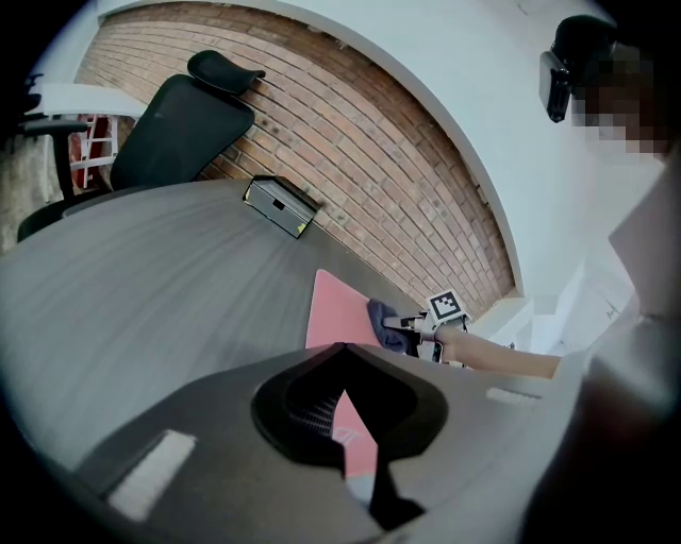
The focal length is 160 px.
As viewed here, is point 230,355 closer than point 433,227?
Yes

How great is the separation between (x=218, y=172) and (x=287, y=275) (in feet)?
2.187

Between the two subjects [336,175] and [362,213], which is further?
[362,213]

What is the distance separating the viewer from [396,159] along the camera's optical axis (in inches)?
22.65

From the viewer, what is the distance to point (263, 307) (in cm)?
21.8

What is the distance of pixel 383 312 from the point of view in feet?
1.359

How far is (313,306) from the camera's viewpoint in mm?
296

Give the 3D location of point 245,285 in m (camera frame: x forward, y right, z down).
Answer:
(0.222, -0.149, 0.027)

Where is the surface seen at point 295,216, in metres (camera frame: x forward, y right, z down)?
(0.425, -0.133, -0.144)

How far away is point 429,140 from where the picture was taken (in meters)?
0.530

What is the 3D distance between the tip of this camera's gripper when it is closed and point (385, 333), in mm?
299

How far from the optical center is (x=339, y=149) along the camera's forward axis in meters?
0.551

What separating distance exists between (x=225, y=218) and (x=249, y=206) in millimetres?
126

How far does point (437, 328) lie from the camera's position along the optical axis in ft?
0.946

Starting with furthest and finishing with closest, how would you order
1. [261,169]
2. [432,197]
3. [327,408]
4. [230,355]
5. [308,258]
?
[432,197]
[261,169]
[308,258]
[230,355]
[327,408]

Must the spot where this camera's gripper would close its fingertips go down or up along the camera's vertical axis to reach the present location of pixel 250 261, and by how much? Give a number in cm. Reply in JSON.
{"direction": "up", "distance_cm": 6.4}

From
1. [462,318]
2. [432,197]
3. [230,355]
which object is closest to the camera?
[230,355]

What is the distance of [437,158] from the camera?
56.8 cm

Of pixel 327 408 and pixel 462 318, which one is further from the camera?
pixel 462 318

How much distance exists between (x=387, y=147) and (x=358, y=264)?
20.07 inches

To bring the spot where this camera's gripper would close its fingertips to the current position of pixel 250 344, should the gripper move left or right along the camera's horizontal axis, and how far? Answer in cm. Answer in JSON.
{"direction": "left", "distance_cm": 11.8}

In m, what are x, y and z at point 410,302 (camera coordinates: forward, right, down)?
(0.850, 0.376, 0.194)

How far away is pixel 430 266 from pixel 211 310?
93.7 centimetres

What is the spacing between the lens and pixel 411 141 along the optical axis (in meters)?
0.536

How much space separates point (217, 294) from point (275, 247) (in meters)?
0.194

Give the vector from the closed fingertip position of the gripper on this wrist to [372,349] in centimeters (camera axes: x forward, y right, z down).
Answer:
(-1.5, 1.1, -0.1)

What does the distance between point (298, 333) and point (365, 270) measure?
0.510 m
